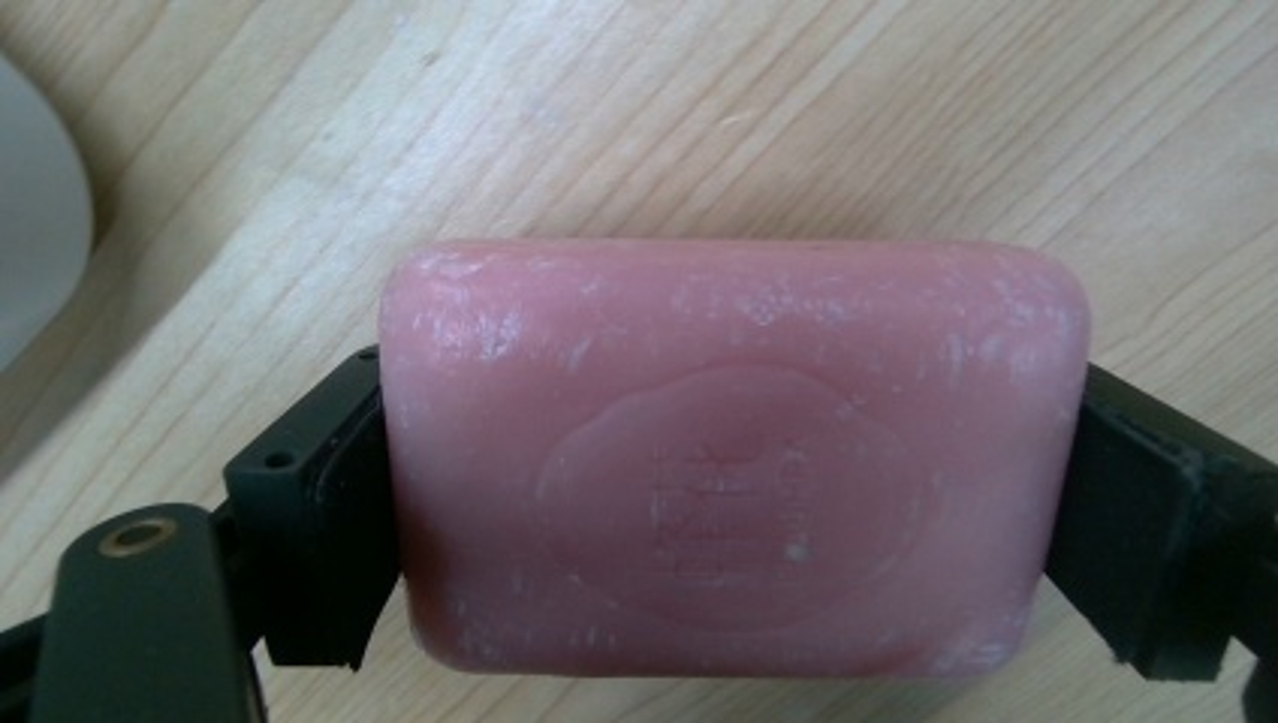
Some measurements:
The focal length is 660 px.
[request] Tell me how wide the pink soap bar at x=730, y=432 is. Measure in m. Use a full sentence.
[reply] The pink soap bar at x=730, y=432 has a width of 0.046 m.
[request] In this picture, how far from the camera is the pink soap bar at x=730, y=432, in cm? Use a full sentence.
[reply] The z-distance from the camera to the pink soap bar at x=730, y=432 is 6.3 cm.
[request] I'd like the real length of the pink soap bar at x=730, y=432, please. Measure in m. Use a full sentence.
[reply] Based on the photo, the length of the pink soap bar at x=730, y=432 is estimated at 0.068 m.
